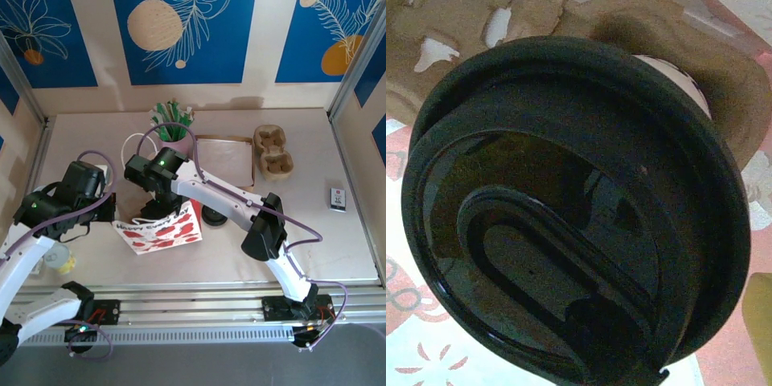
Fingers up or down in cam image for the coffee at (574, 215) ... up
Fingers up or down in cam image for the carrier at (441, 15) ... up
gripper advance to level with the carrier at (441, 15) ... 14.9 cm
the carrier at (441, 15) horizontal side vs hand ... left
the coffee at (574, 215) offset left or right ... 0.4 cm right
